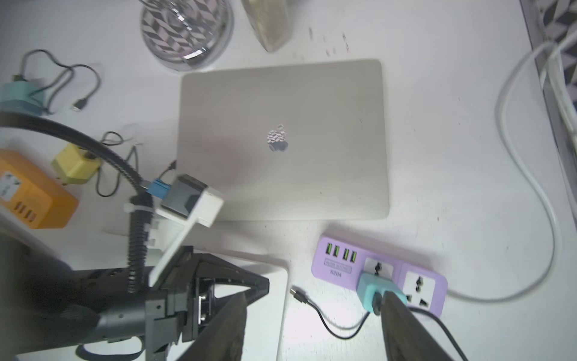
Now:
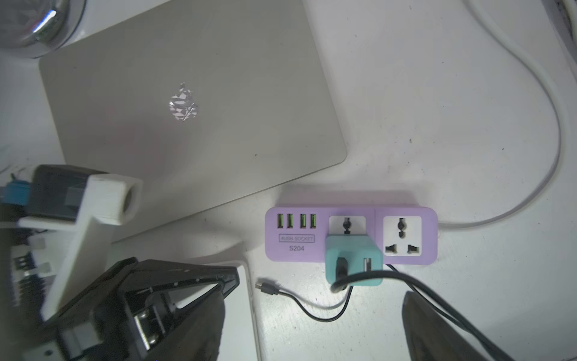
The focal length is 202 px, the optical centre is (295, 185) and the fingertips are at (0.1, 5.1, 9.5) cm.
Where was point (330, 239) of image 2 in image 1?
[365, 275]
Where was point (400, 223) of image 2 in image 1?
[418, 280]
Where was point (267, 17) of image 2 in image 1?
[354, 99]
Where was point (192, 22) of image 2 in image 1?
[299, 86]
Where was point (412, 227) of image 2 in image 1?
[427, 286]
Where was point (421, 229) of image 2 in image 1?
[433, 290]
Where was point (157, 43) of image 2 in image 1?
[271, 92]
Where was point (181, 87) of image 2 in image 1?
[279, 127]
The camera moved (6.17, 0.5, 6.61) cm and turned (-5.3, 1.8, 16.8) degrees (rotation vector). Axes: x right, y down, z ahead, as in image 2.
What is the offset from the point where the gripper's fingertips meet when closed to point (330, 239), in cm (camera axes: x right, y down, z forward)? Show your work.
Match in image 1: (365, 275)
Lens distortion: small
Corrected for the turn = (365, 275) rotated by (5.3, -1.8, -16.8) degrees = (375, 231)
Shift in x = 375 - 330 = 45 px
Pixels from centre = 375 - 295 = 80 px
Depth = (focal length * move right - pixels from centre * move ahead) / shift = (202 * 6.17 - 80 * 6.61) / 45 = (1246.34 - 528.8) / 45 = 717.54 / 45 = 15.9 cm
Right of the camera: about 2.8 cm
Down from the camera: about 4.0 cm
Offset = (right, down, depth) - fingertips = (2.8, 4.0, 15.9) - (0.1, 5.1, 9.5) = (2.7, -1.1, 6.4) cm
Between the fingers? no
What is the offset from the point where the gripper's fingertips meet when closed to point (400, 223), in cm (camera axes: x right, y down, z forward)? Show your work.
Match in image 1: (418, 280)
Lens distortion: small, but non-square pixels can throw off triangulation
Estimated depth: about 18.2 cm
Right of the camera: about 9.4 cm
Down from the camera: about 3.2 cm
Offset = (right, down, depth) - fingertips = (9.4, 3.2, 18.2) - (0.1, 5.1, 9.5) = (9.3, -1.9, 8.7) cm
Between the fingers? no
